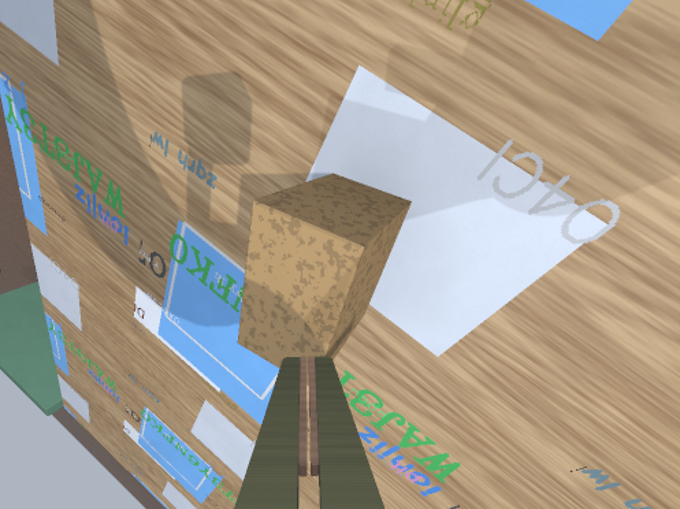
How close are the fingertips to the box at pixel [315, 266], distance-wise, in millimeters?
~34 mm.
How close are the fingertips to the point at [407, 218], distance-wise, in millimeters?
~86 mm.
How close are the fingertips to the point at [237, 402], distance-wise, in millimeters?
~219 mm.
